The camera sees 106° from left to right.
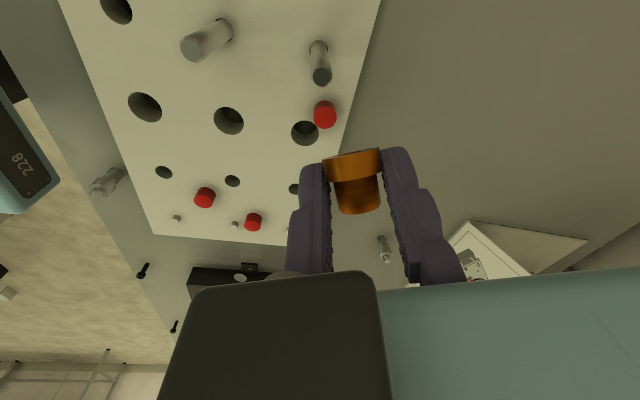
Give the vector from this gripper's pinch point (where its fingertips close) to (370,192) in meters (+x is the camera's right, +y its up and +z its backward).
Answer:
(0.018, -0.010, 0.014)

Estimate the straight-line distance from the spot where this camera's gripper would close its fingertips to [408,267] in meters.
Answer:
0.059

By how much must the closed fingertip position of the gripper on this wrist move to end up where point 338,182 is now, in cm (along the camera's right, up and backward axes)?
(0.4, -0.5, 1.2)

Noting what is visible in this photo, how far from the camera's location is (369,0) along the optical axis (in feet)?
0.439

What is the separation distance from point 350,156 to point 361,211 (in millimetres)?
24

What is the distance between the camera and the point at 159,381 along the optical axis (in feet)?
11.068

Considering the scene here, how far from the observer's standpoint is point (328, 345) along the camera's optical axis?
3.1 centimetres

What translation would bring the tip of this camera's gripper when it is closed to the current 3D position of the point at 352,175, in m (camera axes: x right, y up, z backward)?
(0.009, -0.003, 0.019)

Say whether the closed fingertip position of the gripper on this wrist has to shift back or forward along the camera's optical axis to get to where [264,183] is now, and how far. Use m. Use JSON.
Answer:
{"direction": "forward", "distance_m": 0.100}

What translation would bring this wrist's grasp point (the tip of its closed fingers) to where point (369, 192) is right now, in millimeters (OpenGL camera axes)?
(17, -10, 14)

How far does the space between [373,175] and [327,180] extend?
0.020 metres

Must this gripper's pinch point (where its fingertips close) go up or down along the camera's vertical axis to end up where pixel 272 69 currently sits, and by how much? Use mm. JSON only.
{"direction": "up", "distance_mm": 70}

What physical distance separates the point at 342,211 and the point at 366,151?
1.13 inches

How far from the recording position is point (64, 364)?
330.7cm

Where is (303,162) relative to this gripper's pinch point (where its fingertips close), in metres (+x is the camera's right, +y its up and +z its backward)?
(-0.018, 0.019, -0.086)

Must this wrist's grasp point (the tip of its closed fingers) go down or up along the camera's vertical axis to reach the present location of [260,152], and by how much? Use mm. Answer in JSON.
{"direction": "up", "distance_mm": 25}

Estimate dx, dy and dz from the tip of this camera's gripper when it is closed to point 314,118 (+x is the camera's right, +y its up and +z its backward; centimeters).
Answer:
(-0.8, 4.3, -4.9)

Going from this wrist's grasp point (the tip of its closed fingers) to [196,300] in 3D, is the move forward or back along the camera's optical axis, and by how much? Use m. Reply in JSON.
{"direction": "back", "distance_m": 0.078}

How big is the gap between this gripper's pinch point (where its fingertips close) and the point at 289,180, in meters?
0.103

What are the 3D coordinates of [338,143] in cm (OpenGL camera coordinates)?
(1.5, 4.5, -19.3)
